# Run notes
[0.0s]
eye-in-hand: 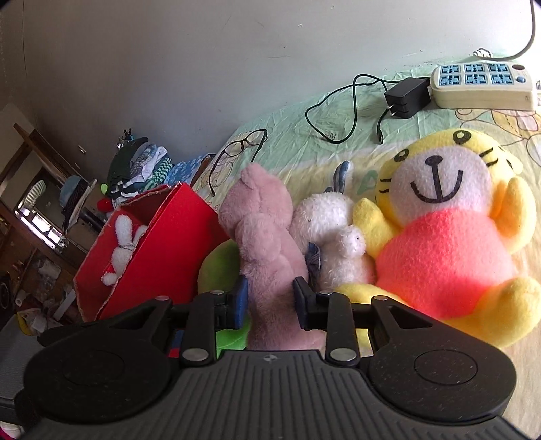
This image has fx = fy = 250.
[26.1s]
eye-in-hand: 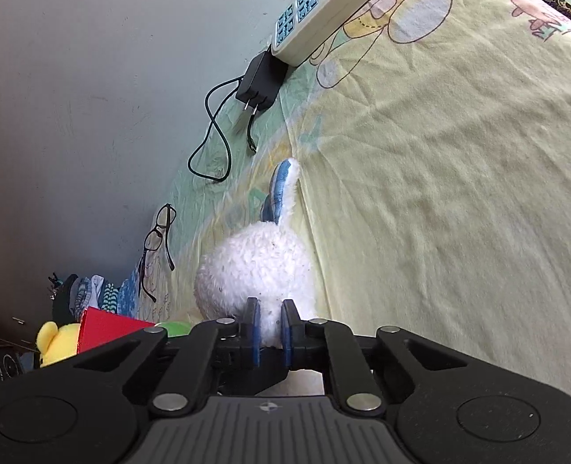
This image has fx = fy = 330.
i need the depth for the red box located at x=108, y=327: About 11.7 inches.
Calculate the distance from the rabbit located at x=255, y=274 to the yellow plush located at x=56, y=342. About 10.2 inches.
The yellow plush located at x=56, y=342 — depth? About 10.3 inches.
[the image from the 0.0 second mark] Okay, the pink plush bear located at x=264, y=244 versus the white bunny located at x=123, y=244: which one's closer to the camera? The pink plush bear.
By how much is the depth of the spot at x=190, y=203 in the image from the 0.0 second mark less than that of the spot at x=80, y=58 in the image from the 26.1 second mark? 7.5 inches.
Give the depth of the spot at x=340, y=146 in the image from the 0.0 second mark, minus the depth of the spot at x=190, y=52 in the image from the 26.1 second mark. -5.2 inches.
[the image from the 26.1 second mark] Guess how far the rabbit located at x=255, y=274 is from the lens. About 6.0 inches.
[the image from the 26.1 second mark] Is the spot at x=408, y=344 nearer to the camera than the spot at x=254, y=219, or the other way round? The spot at x=408, y=344.
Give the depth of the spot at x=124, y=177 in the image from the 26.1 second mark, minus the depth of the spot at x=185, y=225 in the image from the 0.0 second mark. 17.8 inches.
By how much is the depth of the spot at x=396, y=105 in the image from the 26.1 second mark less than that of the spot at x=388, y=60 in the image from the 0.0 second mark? 7.8 inches.
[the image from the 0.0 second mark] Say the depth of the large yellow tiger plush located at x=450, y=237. About 4.6 inches.
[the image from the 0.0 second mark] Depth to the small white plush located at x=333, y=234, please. About 7.1 inches.
